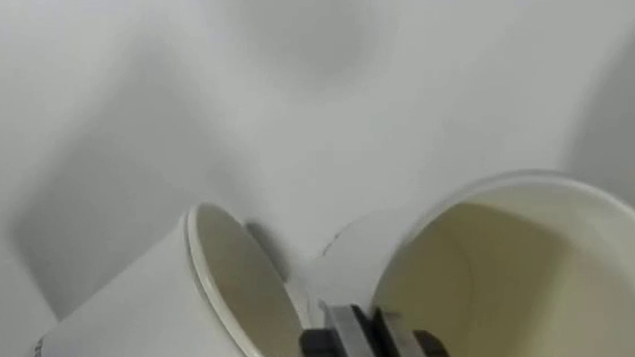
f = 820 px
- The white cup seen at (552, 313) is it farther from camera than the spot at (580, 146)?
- No
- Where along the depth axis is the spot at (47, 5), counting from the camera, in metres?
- 0.325 m
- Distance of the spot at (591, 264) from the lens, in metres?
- 0.220 m
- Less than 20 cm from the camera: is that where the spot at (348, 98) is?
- No
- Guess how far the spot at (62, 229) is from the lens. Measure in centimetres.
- 33.6 cm
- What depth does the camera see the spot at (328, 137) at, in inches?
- 13.3 in
